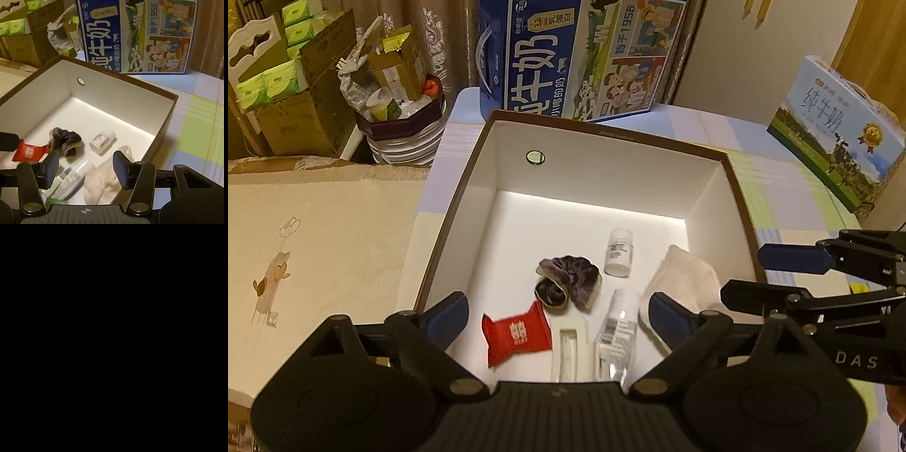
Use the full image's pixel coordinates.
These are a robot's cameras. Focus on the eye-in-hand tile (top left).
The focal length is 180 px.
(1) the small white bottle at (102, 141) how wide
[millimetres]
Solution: 31
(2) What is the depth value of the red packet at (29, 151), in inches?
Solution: 12.5
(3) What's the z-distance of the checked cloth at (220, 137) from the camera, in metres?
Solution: 0.305
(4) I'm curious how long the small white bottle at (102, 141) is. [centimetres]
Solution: 5.2
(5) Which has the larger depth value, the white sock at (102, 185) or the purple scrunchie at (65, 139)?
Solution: purple scrunchie
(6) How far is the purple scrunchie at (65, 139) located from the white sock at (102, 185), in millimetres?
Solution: 121
